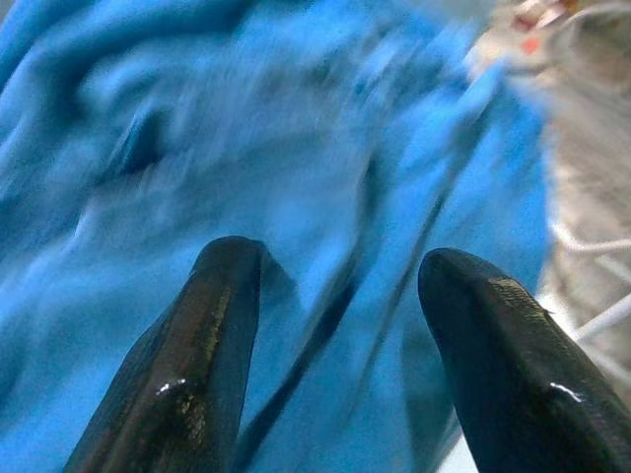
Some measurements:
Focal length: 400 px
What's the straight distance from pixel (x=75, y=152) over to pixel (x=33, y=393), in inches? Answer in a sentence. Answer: The distance is about 2.6 in.
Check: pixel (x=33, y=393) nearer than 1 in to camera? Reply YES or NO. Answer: NO
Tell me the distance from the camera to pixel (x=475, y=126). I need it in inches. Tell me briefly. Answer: Around 6.6 in.
